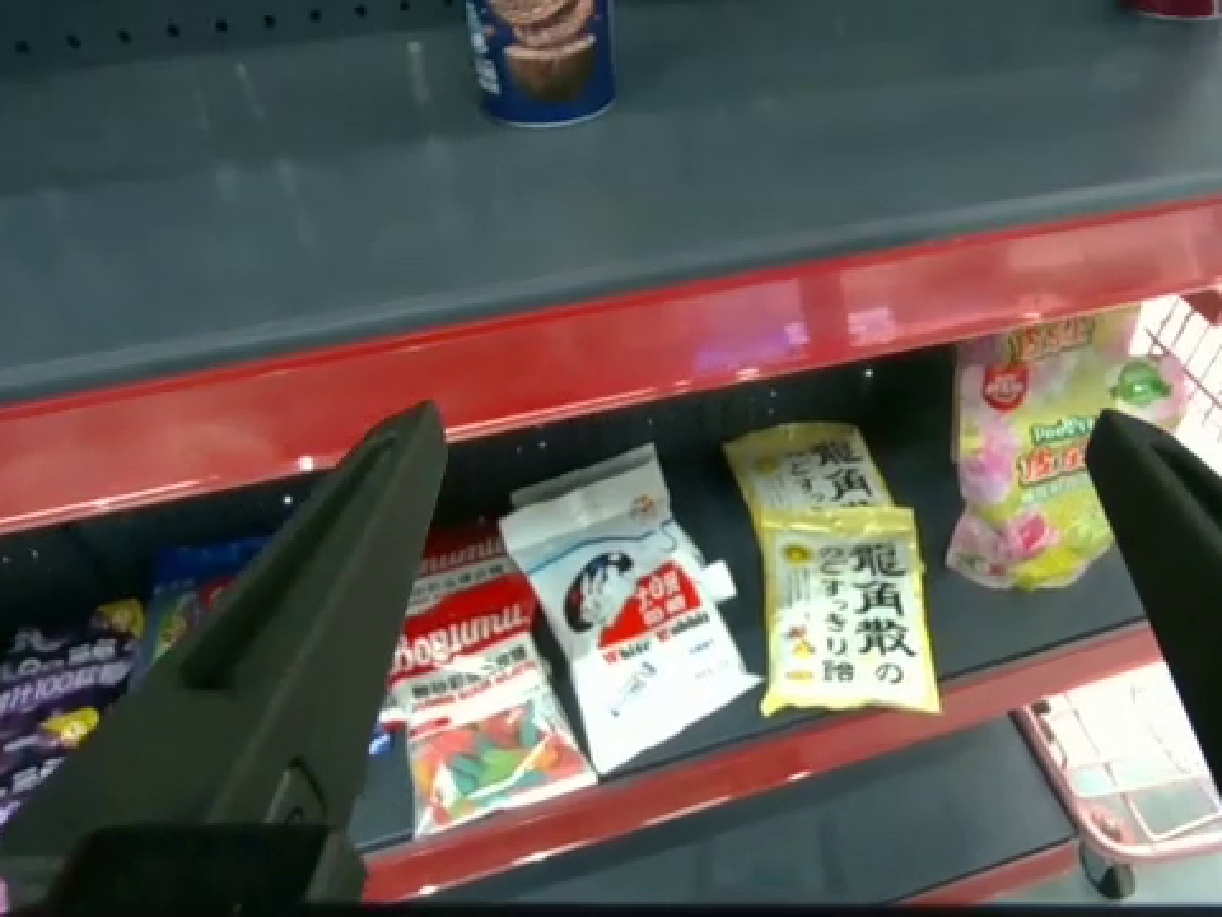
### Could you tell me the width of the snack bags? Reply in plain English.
The span of the snack bags from edge to edge is 126 mm.

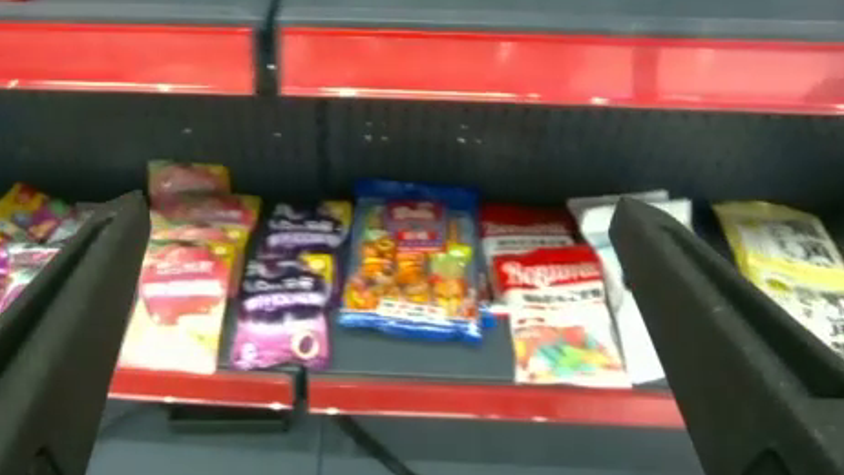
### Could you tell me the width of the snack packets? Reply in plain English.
The span of the snack packets from edge to edge is 161 mm.

